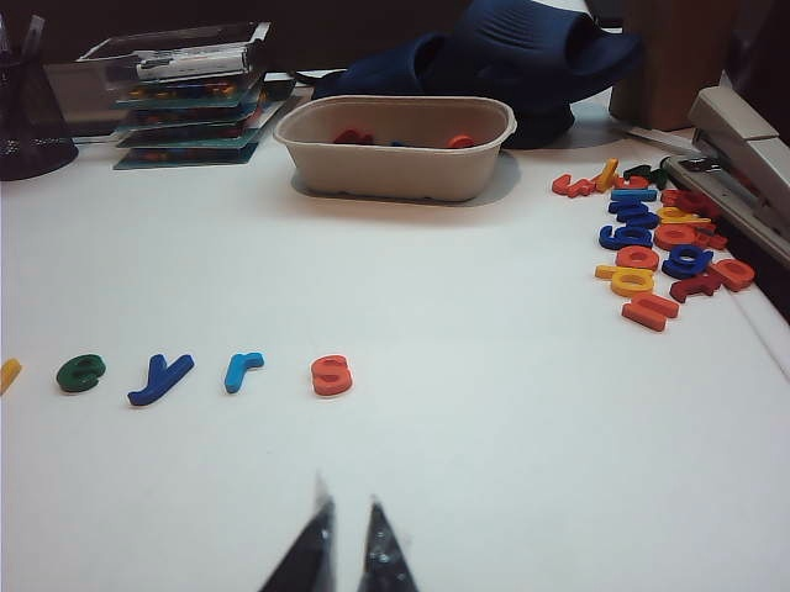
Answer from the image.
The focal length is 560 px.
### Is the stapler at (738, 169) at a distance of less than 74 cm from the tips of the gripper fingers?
Yes

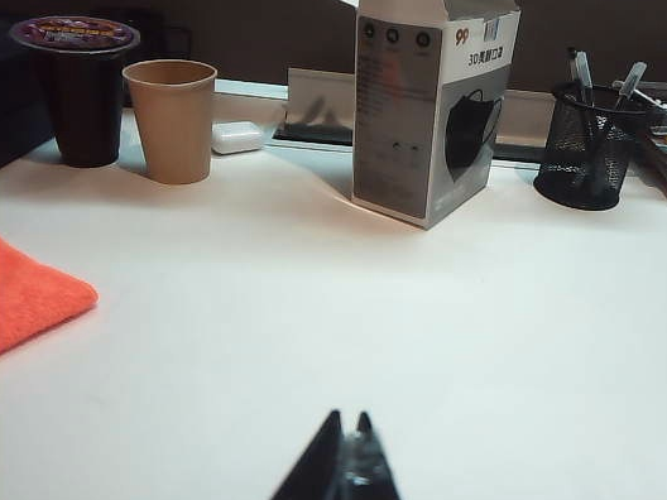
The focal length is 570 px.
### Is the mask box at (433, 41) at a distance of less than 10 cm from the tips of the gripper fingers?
No

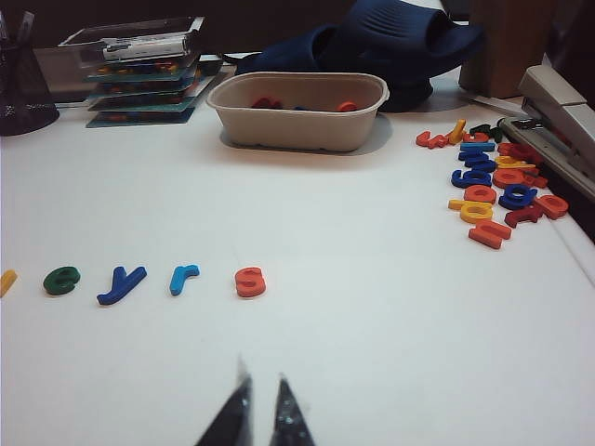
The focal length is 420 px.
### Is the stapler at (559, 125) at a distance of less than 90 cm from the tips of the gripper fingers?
Yes

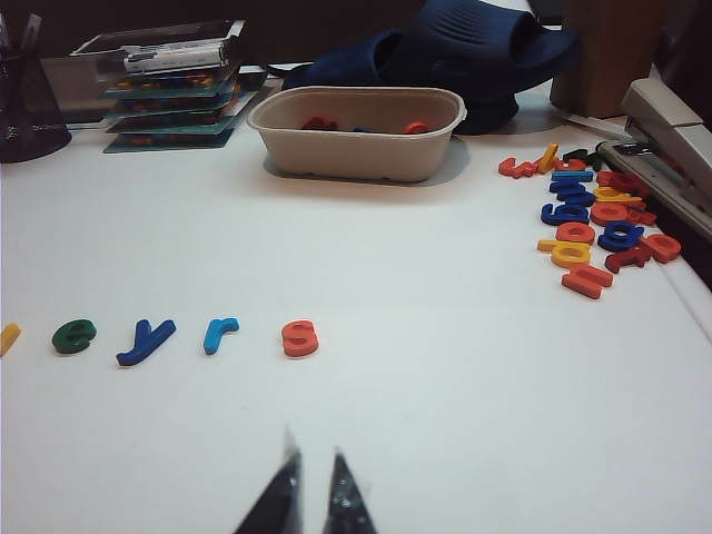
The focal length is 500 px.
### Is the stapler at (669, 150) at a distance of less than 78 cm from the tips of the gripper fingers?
Yes

